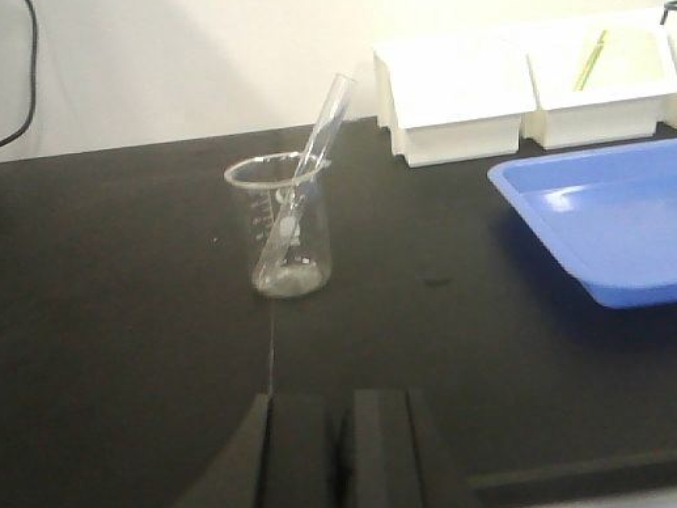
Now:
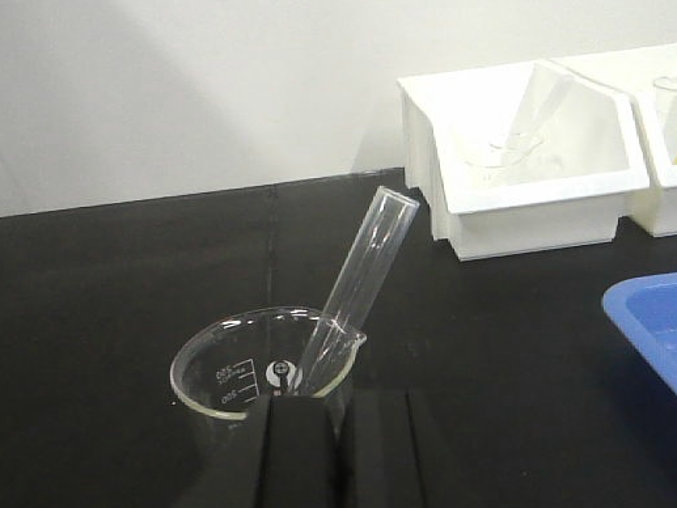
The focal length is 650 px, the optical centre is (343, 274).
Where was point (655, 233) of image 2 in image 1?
[546, 147]
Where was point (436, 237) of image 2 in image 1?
[395, 153]
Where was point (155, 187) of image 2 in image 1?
[188, 131]
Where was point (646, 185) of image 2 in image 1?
[534, 108]
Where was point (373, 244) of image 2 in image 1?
[333, 107]
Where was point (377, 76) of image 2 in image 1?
[358, 44]
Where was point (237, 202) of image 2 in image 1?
[251, 140]
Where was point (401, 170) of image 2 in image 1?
[375, 117]
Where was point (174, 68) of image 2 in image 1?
[204, 38]
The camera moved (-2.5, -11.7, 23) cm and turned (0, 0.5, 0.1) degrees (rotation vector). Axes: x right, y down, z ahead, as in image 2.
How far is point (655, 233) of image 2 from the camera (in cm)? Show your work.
Same point in image 1: (546, 147)
Lens distortion: small
Corrected for the turn = (546, 147) rotated by (0, -0.5, -0.1) degrees = (540, 147)
Shift in x = 540 - 655 = -115 px
Pixels from centre = 540 - 343 = 197 px
Depth = (focal length * move right - pixels from centre * move ahead) / shift = (650 * (-2.5) - 197 * 23) / (-115) = (-1625 - 4531) / (-115) = -6156 / (-115) = 53.5 cm
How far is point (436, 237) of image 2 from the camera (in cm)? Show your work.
Same point in image 1: (395, 153)
Lens distortion: small
Corrected for the turn = (395, 153) rotated by (0, -0.5, -0.1) degrees = (389, 153)
Shift in y = 153 - 237 = -84 px
Pixels from centre = 153 - 274 = -121 px
Depth = (focal length * move down - pixels from centre * move ahead) / shift = (650 * (-11.7) - (-121) * 23) / (-84) = (-7605 - (-2783)) / (-84) = -4822 / (-84) = 57.4 cm
